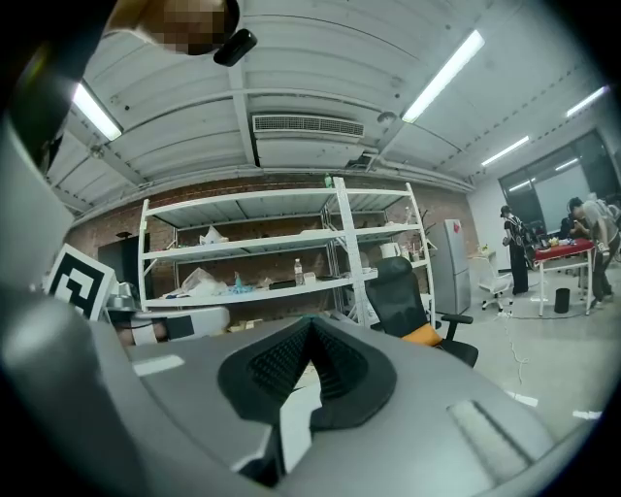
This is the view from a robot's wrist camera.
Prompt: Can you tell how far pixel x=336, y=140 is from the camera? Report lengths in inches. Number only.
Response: 59.6

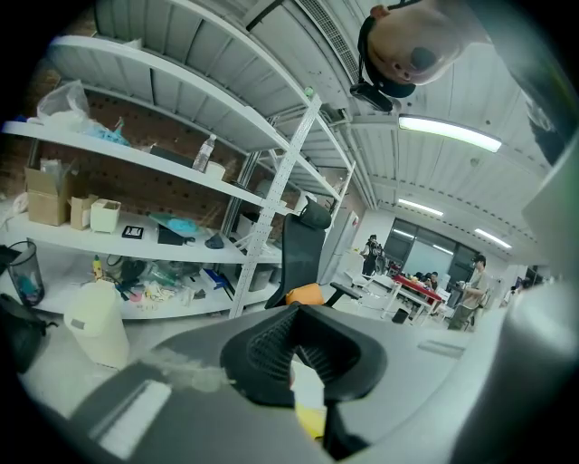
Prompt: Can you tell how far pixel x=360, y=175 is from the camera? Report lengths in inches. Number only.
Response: 102.0

